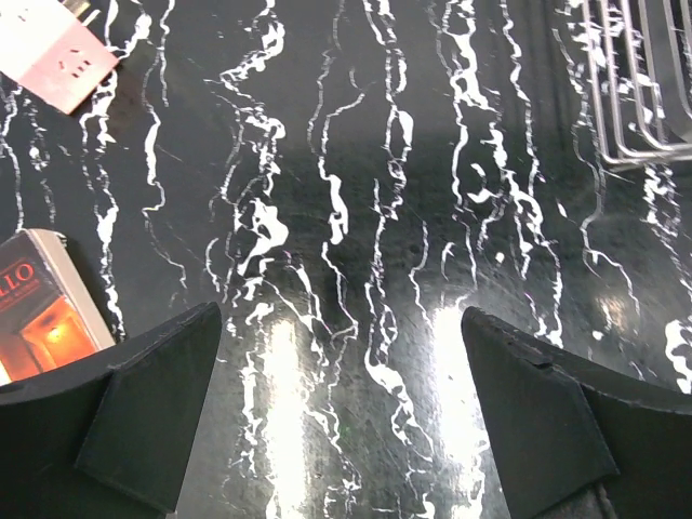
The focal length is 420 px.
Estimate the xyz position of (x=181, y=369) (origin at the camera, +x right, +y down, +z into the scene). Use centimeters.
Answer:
(-4.5, 2.9, 11.4)

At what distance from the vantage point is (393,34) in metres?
0.329

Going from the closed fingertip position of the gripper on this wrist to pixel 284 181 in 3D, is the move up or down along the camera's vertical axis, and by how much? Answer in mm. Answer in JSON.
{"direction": "up", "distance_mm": 82}

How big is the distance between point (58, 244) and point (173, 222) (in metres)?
0.085

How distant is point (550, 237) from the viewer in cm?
31.3

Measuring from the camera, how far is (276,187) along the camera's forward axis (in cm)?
32.0

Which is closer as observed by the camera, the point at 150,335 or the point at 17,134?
the point at 150,335

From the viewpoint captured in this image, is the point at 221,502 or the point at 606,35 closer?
the point at 221,502

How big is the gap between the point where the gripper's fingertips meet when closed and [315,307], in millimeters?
165

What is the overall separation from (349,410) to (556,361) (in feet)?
0.759

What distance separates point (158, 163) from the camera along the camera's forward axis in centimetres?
32.4

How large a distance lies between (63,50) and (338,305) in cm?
26.4

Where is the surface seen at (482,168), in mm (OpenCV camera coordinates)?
(102, -72, 318)

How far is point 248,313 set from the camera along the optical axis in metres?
0.313

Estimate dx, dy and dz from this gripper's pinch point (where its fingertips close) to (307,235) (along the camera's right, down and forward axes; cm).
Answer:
(-2.8, -4.1, 16.8)

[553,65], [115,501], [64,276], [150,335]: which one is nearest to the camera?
[115,501]

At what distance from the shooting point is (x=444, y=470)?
300mm

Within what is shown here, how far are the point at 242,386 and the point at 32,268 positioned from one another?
6.78 inches

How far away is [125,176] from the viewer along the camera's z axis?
32.4 centimetres

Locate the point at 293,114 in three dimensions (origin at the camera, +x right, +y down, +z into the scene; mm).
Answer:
(-42, -116, 325)

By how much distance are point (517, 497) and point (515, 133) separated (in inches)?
11.04

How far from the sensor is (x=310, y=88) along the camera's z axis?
327mm

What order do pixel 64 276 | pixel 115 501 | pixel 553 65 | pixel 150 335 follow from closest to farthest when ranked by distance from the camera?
pixel 115 501, pixel 150 335, pixel 64 276, pixel 553 65

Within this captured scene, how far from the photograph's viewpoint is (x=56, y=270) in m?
0.299

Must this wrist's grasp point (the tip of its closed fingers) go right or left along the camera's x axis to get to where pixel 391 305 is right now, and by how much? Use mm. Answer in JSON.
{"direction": "right", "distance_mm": 35}

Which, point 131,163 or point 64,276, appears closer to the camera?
point 64,276

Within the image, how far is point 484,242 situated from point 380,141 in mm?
110
